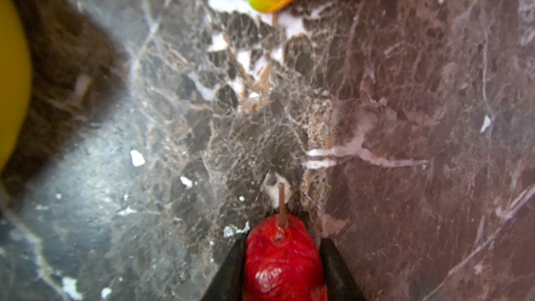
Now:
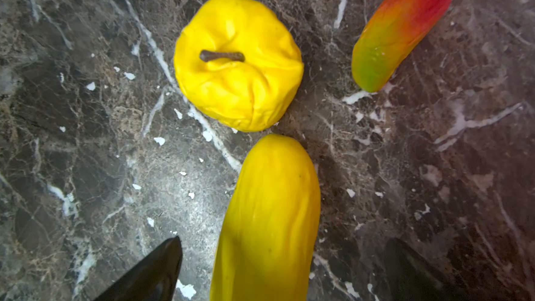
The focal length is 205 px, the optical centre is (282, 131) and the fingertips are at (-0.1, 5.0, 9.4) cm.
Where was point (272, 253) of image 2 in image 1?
out of view
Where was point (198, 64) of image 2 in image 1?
out of view
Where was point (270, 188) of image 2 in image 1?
out of view
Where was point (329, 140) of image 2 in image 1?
[137, 49]
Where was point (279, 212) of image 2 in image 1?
out of view
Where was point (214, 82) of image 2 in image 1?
out of view
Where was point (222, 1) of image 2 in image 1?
out of view
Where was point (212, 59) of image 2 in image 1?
out of view
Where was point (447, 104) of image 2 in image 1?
[356, 112]
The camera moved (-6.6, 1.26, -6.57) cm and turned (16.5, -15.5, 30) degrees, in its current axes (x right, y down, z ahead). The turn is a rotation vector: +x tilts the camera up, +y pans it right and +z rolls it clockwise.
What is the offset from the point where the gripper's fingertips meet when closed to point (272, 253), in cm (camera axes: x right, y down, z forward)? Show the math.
Match in image 1: out of view, so can't triangulate
Depth by eye ≈ 9.5 cm
Right of the camera ≈ -0.5 cm
Down from the camera ≈ 5.3 cm
Offset = (right, down, depth) - fingertips = (-0.5, 5.3, 9.5) - (-0.1, 5.0, 9.4) = (-0.4, 0.3, 0.1) cm
Is that point where the fingertips would close? yes
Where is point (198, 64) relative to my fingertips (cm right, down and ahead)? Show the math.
Match in image 1: out of view, so can't triangulate
Depth by eye ≈ 9.2 cm
Right of the camera ≈ -3.8 cm
Down from the camera ≈ -2.8 cm
Offset = (right, down, depth) - fingertips = (-3.8, -2.8, 9.2) - (-0.1, 5.0, 9.4) = (-3.7, -7.8, -0.2) cm
Is that point where the fingertips would close? no
